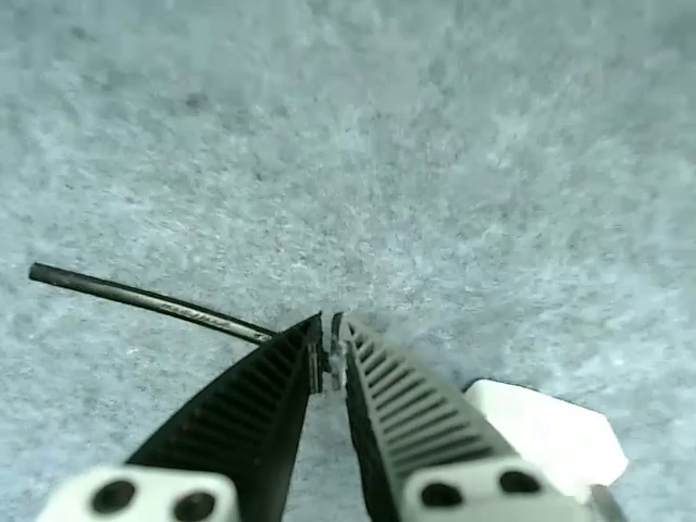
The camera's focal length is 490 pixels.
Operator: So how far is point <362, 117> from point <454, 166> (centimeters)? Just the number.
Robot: 2.4
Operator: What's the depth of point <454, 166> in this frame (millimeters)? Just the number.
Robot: 115
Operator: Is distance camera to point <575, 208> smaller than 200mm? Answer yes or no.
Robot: Yes.
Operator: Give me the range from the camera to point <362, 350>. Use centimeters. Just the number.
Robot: 10.8
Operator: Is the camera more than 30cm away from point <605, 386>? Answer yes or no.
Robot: No.
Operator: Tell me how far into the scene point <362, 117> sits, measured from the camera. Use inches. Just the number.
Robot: 4.3
